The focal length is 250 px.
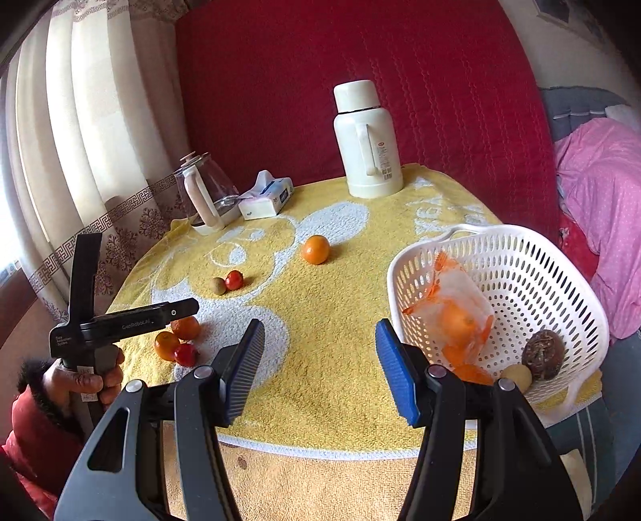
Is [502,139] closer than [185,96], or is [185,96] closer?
[502,139]

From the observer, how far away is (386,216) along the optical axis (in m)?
0.408

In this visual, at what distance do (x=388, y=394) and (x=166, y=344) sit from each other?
0.255 metres

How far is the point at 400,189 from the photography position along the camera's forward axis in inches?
19.49

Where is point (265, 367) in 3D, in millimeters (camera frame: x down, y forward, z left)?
(107, 233, 53)

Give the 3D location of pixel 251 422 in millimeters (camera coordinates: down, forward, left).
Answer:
(140, 178, 58)

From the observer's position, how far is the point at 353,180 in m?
0.503

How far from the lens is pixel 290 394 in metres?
0.198

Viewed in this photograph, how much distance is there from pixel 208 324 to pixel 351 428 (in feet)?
0.779

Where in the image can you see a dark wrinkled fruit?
(542,354)

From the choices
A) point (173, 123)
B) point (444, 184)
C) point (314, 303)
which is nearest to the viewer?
point (314, 303)

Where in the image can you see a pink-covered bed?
(600,200)

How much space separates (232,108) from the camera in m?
0.970

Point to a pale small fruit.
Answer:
[516,376]

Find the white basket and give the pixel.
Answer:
[561, 281]

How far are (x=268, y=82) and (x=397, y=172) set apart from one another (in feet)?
2.771

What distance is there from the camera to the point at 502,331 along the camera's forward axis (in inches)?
7.01

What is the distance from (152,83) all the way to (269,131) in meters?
0.692

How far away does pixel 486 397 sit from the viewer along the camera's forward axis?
6.3 cm

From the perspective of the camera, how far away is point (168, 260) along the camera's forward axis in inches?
19.77

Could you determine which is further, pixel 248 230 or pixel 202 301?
pixel 248 230
